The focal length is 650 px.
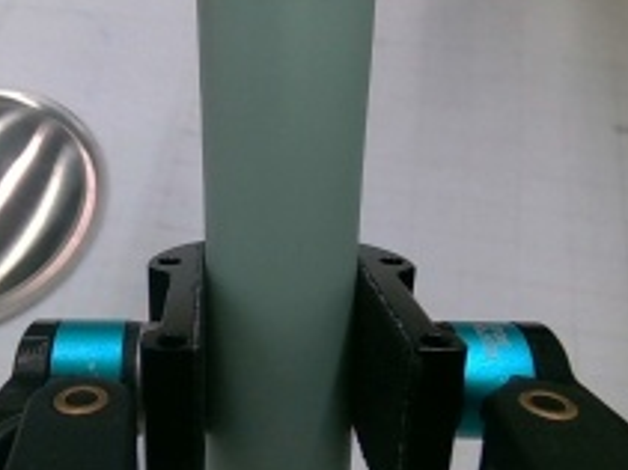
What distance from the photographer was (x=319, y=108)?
82mm

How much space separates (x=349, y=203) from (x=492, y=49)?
316 millimetres

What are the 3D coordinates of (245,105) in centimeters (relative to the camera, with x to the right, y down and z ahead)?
(-0.9, -1.6, 8.1)

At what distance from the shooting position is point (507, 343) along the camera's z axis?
0.253 feet

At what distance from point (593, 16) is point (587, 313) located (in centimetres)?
18.5

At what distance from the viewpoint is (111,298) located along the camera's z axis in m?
0.285

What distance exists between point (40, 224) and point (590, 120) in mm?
279

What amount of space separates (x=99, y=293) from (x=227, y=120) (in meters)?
0.225

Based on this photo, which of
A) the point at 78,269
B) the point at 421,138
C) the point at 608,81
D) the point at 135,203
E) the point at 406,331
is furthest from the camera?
the point at 608,81

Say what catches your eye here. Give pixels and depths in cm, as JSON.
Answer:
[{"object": "handle", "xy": [284, 179], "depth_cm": 8.2}]

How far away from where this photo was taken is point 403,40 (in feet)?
1.235

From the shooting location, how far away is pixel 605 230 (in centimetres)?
32.0

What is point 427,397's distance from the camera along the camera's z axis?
7.2cm

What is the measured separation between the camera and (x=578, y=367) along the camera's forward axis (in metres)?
0.284

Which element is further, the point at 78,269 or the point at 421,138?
the point at 421,138

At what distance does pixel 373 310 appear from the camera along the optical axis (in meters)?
0.086

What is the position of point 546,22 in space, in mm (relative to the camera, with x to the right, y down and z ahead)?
(126, -117, 388)

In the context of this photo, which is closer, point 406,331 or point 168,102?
point 406,331
